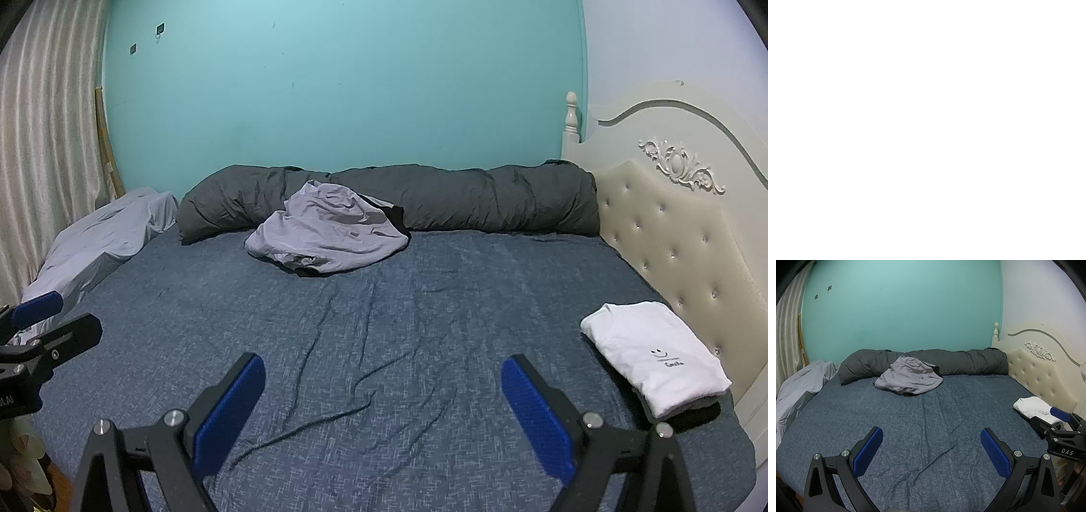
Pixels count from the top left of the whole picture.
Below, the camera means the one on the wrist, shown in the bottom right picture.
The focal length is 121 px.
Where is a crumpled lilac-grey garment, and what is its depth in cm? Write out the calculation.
Pixel: (910, 376)
Endpoints: (886, 370), (941, 383)
Apparent size = √((941 − 886)² + (383 − 370)²) = 57 px
True size ≈ 44.0 cm
Depth = focal length × true size ÷ apparent size = 121 × 44.0 ÷ 57 = 93.4 cm
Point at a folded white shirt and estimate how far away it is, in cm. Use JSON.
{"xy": [1032, 408], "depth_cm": 56.3}
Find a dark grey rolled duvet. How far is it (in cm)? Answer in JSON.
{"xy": [970, 363], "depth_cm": 112.4}
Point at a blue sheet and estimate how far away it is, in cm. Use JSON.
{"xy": [931, 411], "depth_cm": 68.4}
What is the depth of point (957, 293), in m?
1.02
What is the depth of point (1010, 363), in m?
1.01
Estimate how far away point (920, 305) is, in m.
1.03
